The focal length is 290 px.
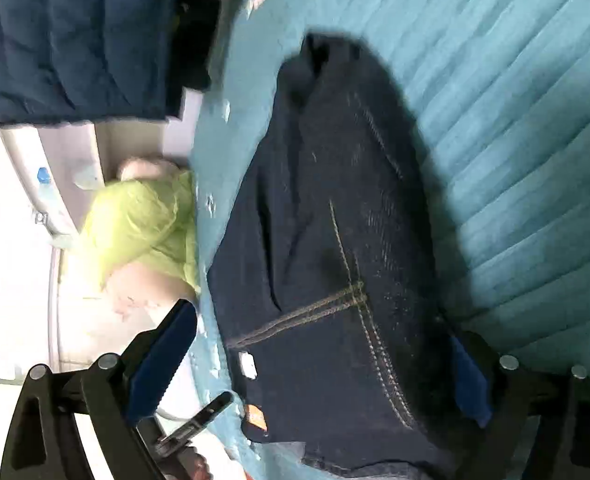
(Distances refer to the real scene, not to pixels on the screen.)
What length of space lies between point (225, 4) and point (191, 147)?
64.5 cm

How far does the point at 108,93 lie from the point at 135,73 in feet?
0.232

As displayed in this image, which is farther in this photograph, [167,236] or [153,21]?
[167,236]

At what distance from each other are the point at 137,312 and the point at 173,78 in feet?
4.540

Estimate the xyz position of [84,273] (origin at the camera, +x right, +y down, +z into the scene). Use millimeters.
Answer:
(-906, 158, 988)

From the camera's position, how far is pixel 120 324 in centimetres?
140.3

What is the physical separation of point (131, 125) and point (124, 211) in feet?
1.073

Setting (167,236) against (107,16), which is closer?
(107,16)

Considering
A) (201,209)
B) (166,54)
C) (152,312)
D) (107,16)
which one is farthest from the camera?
(152,312)

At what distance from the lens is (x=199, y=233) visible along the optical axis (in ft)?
2.887

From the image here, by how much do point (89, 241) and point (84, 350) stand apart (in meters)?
0.860

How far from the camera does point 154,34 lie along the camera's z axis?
0.379 metres

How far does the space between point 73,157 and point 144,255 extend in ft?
1.858

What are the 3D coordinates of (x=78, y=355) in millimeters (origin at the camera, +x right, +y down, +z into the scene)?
(-1285, 701, 1240)

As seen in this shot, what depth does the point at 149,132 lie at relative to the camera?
37.03 inches

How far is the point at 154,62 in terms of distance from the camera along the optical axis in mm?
419

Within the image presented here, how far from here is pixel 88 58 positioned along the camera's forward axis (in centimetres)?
35.2

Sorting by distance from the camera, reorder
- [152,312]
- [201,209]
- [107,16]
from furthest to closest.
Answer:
[152,312] > [201,209] > [107,16]

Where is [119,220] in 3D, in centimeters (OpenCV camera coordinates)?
(-59.6, -5.8, 84.6)

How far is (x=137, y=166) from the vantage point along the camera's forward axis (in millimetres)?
938

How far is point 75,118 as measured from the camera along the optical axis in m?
0.425

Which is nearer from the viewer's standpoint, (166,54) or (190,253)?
(166,54)

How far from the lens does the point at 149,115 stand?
54.0 centimetres
